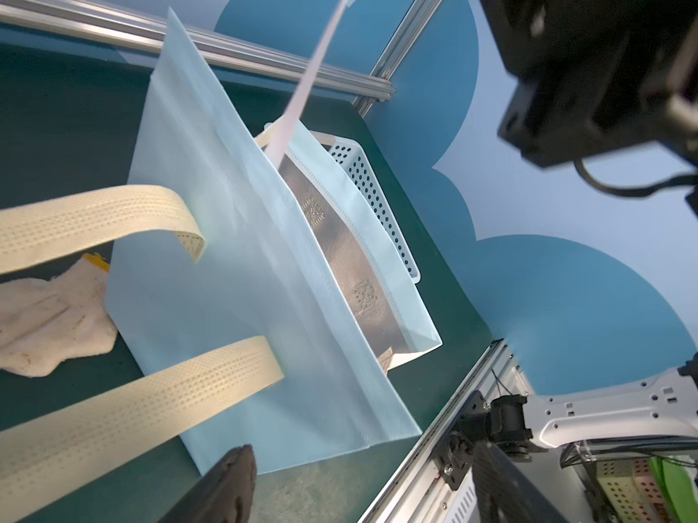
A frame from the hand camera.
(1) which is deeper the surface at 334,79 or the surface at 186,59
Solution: surface at 334,79
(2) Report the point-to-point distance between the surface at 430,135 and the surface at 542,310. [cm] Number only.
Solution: 47.7
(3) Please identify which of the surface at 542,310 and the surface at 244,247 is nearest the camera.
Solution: surface at 244,247
